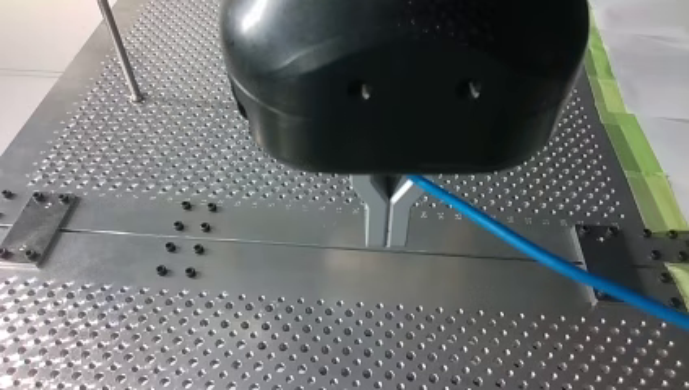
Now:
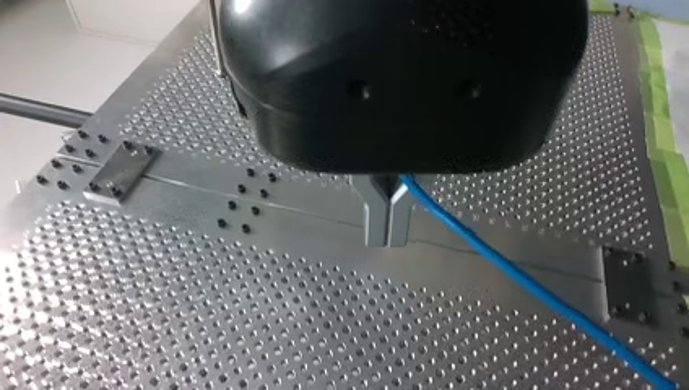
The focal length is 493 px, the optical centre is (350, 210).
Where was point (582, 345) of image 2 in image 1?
[576, 337]
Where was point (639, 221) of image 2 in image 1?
[606, 192]
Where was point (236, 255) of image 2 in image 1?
[184, 306]
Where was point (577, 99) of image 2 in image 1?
hidden
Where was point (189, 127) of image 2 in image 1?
[108, 165]
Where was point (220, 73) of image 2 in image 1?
[135, 99]
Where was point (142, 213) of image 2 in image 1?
[66, 275]
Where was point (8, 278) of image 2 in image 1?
out of view
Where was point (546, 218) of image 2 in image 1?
[513, 204]
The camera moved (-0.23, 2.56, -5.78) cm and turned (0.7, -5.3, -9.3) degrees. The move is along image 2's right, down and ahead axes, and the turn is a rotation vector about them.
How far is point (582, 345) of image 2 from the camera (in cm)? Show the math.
Same point in image 1: (576, 337)
Lens distortion: small
Corrected for the turn = (576, 337) rotated by (-0.7, 5.3, 9.3) degrees = (609, 390)
Disparity in y = 390 - 345 = 45 px
Pixels from centre = 390 - 210 = 180 px
Depth = (focal length × move down - pixels from centre × move ahead) / disparity = (493 × 2.56 - 180 × (-5.78)) / 45 = (1262.08 - (-1040.4)) / 45 = 2302.48 / 45 = 51.2 cm
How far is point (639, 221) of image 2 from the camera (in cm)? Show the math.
Same point in image 1: (606, 192)
Lens distortion: small
Corrected for the turn = (606, 192) rotated by (-0.7, 5.3, 9.3) degrees = (666, 245)
Disparity in x = 666 - 639 = 27 px
Pixels from centre = 666 - 350 = 316 px
Depth = (focal length × move right - pixels from centre × move ahead) / disparity = (493 × (-0.23) - 316 × (-5.78)) / 27 = (-113.39 - (-1826.48)) / 27 = 1713.09 / 27 = 63.4 cm
